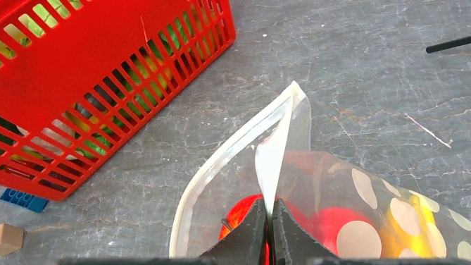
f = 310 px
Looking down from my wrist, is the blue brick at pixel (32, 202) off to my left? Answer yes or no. Yes.
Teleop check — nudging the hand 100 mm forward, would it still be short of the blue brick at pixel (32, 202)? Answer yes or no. Yes.
